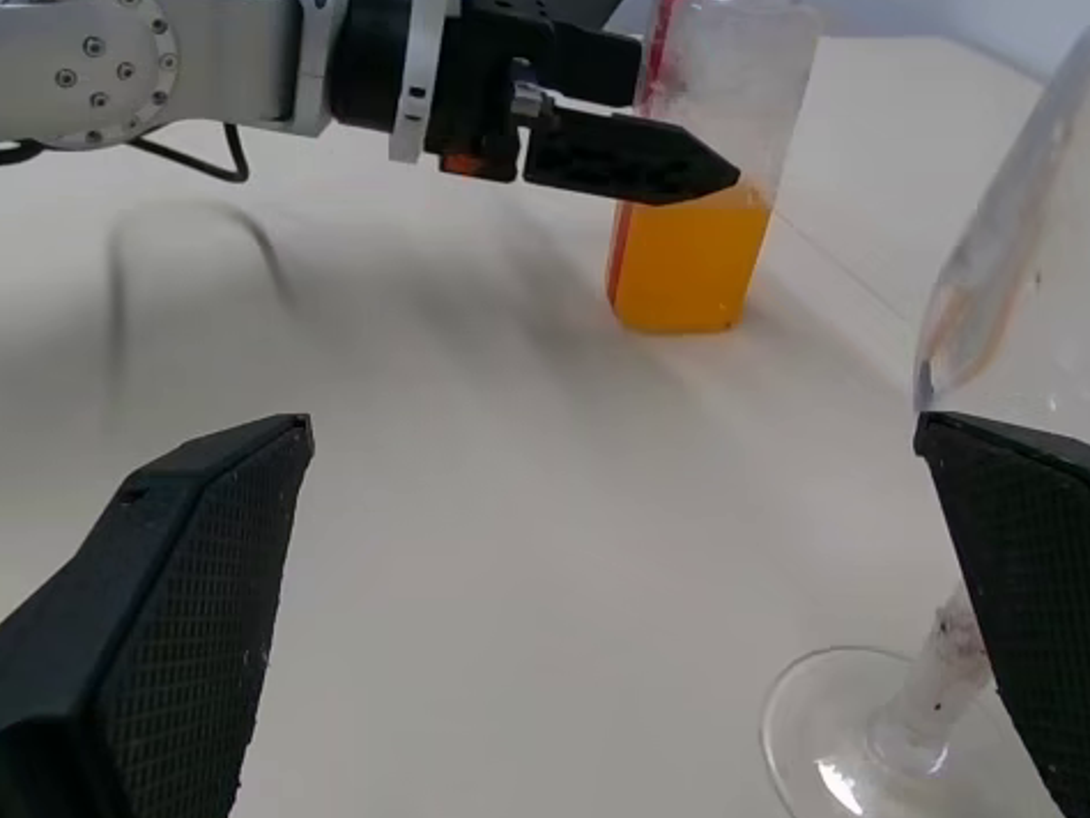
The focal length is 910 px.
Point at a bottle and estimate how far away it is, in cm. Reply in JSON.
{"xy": [732, 40], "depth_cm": 31.8}
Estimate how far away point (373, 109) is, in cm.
32.1
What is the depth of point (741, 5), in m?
0.313
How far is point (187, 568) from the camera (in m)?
0.069
